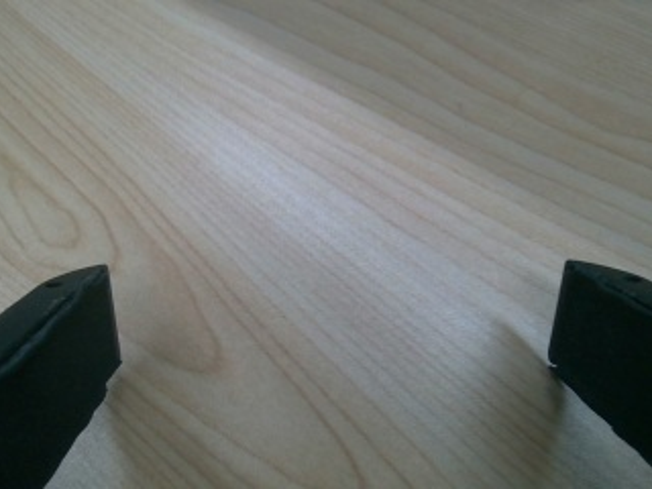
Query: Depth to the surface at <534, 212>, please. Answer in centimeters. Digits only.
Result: 12.4
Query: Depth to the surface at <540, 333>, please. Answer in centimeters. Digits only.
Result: 10.8
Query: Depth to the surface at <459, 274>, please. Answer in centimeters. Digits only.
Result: 11.4
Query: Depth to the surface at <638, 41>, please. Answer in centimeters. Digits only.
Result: 16.0
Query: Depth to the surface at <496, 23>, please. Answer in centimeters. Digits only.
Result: 16.2
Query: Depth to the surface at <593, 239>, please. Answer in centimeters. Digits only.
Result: 12.1
